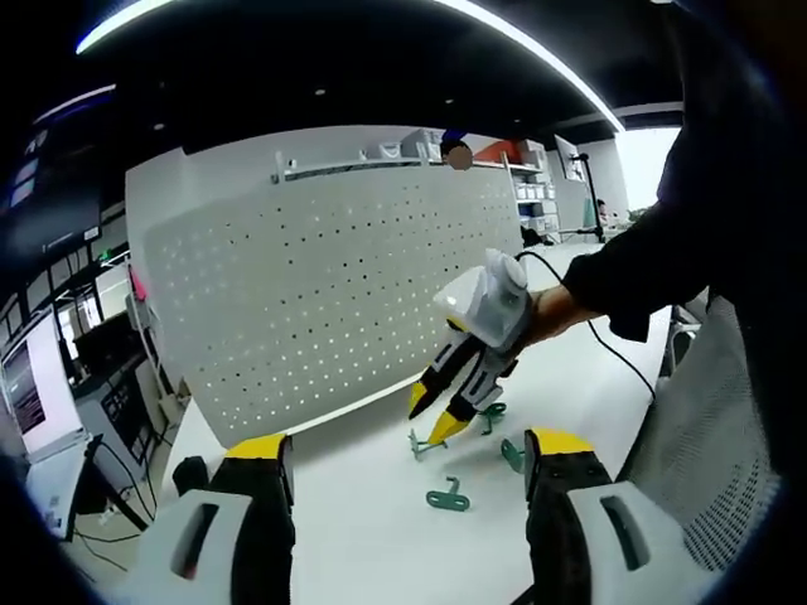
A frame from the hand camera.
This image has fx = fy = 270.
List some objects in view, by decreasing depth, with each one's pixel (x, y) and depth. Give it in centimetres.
- white monitor: [571, 167], 161.3 cm
- white pegboard: [286, 305], 35.1 cm
- green metal hook: [494, 414], 33.6 cm
- green metal hook: [418, 448], 30.5 cm
- green metal hook: [515, 456], 24.2 cm
- green metal hook: [452, 501], 21.0 cm

